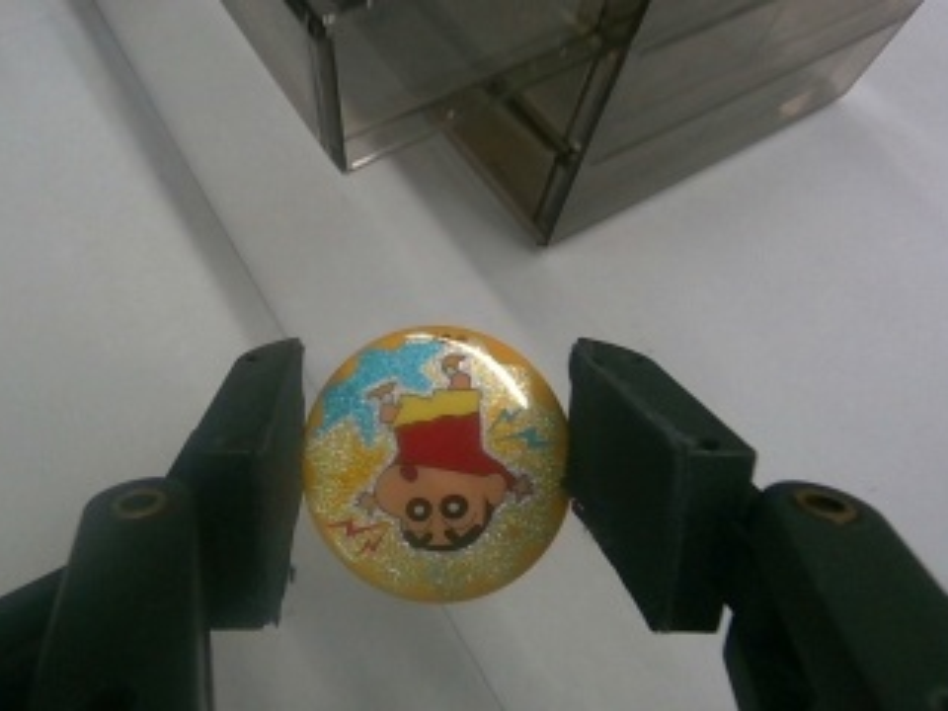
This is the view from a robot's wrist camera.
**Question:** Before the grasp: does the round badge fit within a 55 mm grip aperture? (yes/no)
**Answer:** Yes.

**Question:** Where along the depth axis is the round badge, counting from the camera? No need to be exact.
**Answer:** 85 mm.

